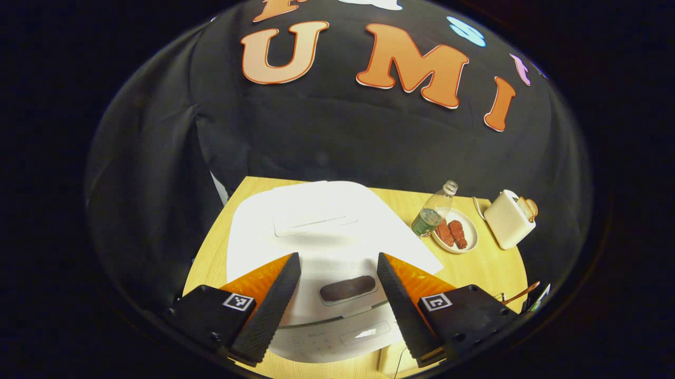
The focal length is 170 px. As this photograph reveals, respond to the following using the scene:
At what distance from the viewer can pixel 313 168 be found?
0.665m

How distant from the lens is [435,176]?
24.90 inches

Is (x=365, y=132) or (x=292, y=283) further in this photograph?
(x=365, y=132)

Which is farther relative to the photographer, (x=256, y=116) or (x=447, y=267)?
(x=256, y=116)

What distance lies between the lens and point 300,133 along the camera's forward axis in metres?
0.562

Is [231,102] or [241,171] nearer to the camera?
[231,102]

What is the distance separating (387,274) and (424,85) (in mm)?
582

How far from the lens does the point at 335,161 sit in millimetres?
634

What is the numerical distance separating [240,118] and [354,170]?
0.533 meters

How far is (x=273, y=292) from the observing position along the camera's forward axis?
8.5 centimetres

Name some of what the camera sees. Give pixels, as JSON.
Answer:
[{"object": "closed rice cooker", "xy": [327, 231]}]

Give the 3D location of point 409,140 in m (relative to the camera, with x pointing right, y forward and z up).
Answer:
(0.256, 0.537, 0.207)

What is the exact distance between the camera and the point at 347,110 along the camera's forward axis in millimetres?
485

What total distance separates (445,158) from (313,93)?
561 mm

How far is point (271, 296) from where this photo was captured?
0.081m

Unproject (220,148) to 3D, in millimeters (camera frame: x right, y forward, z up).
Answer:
(-556, 641, 231)

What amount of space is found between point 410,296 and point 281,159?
2.212ft

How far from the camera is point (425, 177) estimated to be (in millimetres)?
644
